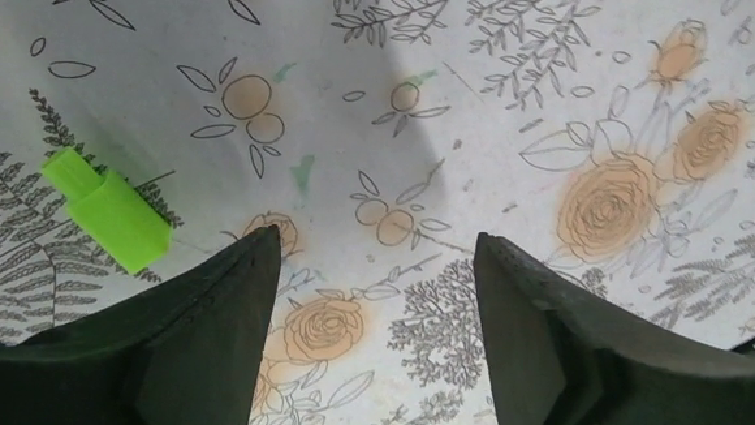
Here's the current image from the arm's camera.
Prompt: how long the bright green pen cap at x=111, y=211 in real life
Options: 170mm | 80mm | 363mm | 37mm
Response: 37mm

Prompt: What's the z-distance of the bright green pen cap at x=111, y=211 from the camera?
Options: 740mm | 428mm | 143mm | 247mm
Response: 143mm

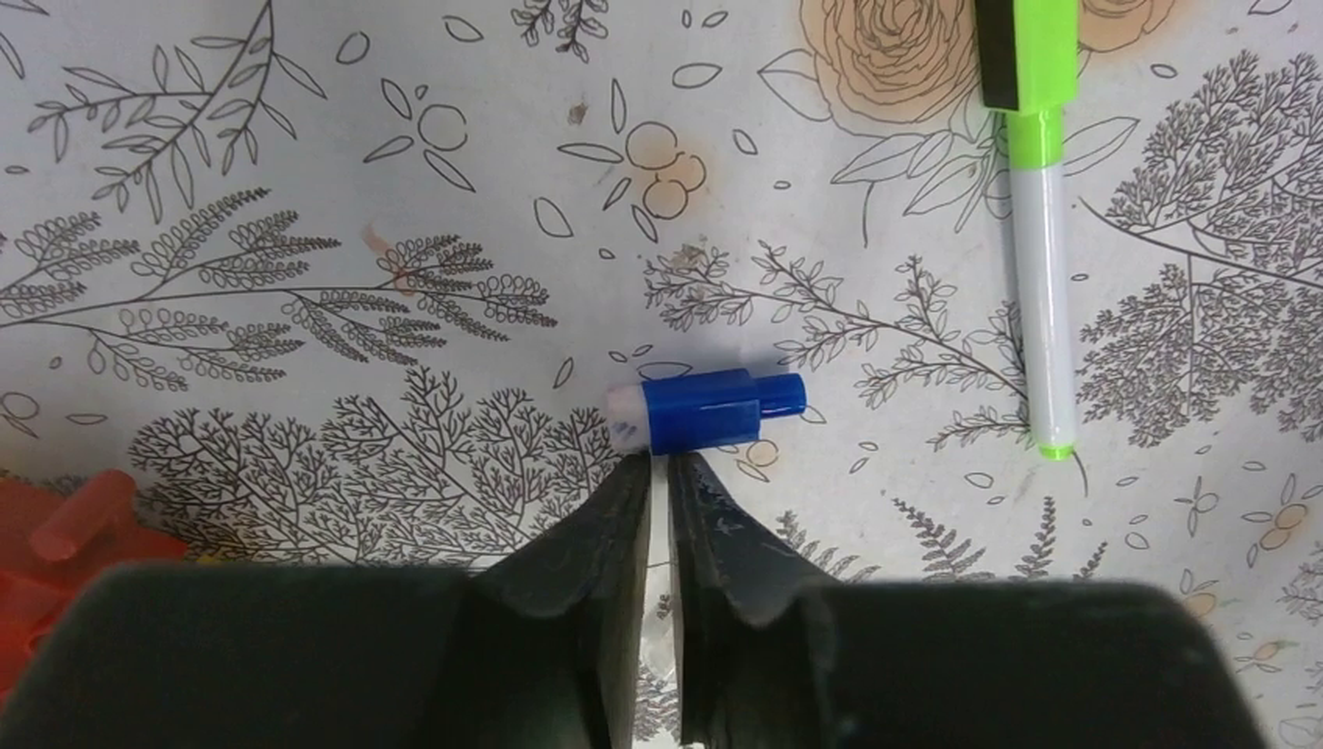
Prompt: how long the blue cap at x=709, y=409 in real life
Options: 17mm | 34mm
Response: 34mm

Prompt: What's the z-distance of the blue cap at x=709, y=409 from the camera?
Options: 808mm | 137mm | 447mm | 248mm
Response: 137mm

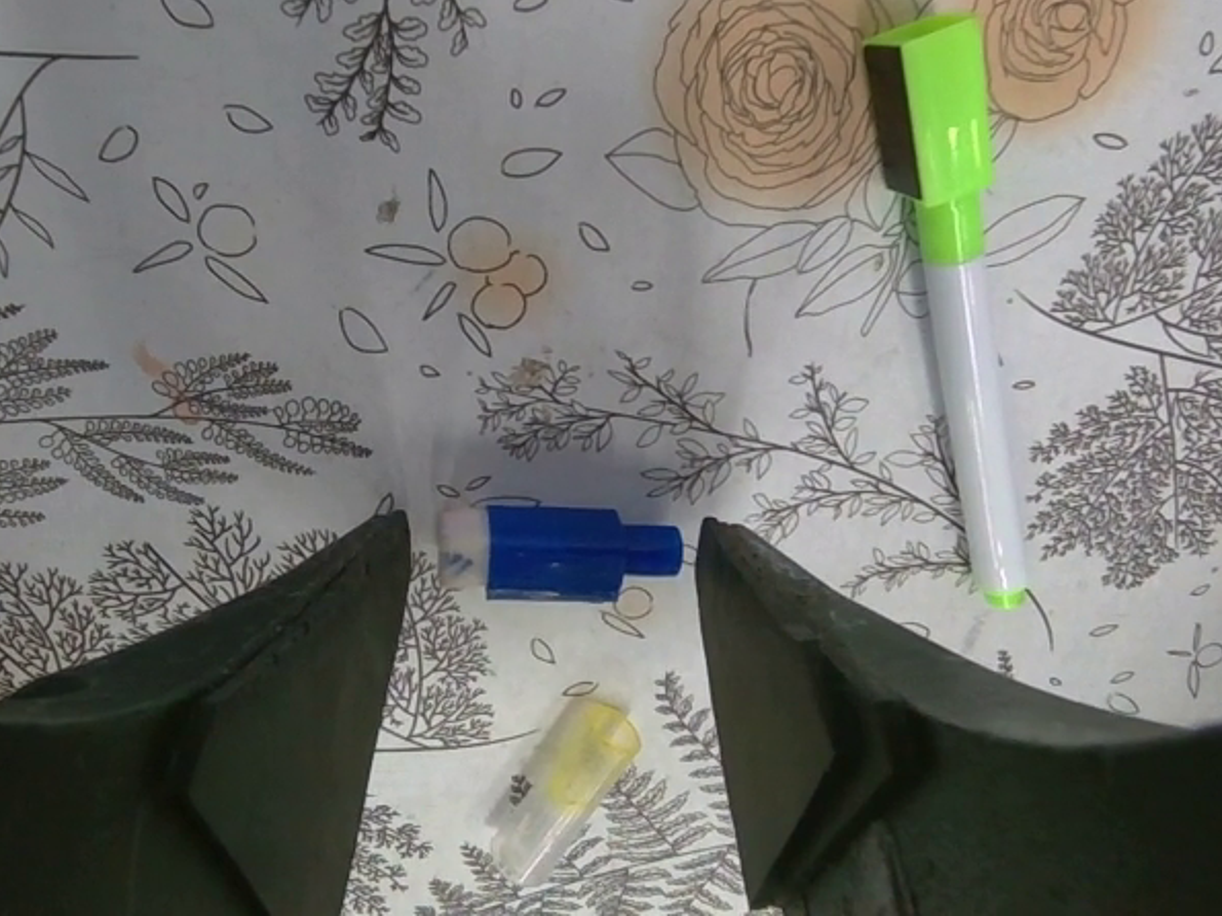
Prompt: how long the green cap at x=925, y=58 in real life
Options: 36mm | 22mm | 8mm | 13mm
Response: 36mm

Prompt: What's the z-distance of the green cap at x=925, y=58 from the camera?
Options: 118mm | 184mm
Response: 118mm

